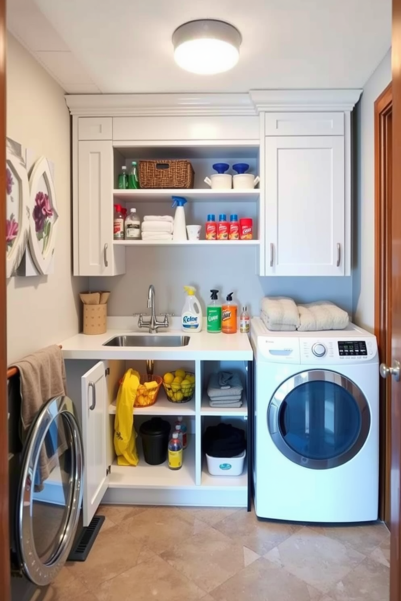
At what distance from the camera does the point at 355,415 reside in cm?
206

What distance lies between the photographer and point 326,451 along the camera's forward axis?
2.07 metres

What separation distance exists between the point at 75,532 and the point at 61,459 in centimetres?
31

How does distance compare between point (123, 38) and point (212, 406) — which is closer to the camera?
point (123, 38)

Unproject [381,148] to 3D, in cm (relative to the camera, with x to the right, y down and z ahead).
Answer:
(91, -77, 213)

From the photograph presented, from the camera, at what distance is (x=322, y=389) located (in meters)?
2.06

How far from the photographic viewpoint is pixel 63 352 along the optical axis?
219 cm

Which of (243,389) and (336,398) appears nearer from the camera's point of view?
(336,398)

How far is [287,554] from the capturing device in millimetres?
1901

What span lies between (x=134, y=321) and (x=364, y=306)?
57.3 inches

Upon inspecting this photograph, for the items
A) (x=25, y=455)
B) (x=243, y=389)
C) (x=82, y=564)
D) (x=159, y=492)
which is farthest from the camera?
(x=243, y=389)

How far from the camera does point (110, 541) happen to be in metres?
1.98

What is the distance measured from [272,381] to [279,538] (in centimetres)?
74

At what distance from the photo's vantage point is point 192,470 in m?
2.37

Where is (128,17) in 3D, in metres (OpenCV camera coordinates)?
(-0.28, -1.13, 1.68)

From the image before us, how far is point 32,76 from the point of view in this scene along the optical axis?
1.97 meters

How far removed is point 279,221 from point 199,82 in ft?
2.81

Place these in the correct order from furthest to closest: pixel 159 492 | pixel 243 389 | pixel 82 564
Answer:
pixel 243 389 → pixel 159 492 → pixel 82 564

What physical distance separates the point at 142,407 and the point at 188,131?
160 centimetres

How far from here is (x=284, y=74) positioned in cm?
216

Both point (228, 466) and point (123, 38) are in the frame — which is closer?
point (123, 38)

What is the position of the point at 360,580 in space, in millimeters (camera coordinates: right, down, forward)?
(662, 1162, 1749)

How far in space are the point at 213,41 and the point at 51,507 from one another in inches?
81.0
